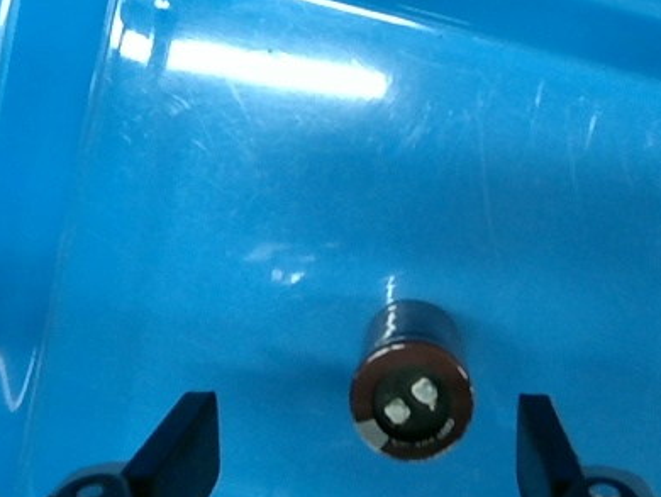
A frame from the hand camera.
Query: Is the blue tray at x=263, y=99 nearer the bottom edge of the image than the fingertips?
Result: No
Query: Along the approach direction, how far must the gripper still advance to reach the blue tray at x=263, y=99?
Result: 0.035 m
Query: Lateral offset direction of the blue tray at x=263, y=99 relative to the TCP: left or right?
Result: Left
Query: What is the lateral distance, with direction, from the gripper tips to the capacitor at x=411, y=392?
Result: 0.011 m right
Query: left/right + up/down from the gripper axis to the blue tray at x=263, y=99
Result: 0.032 m left, then 0.088 m up
